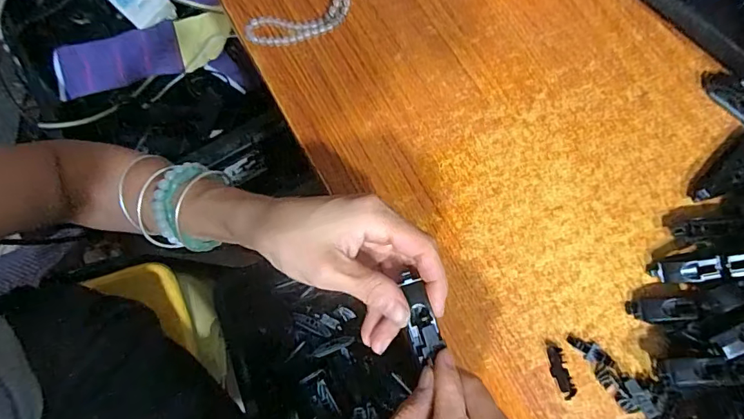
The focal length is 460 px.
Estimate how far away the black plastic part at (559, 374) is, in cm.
32.6
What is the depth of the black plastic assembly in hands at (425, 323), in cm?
25.4
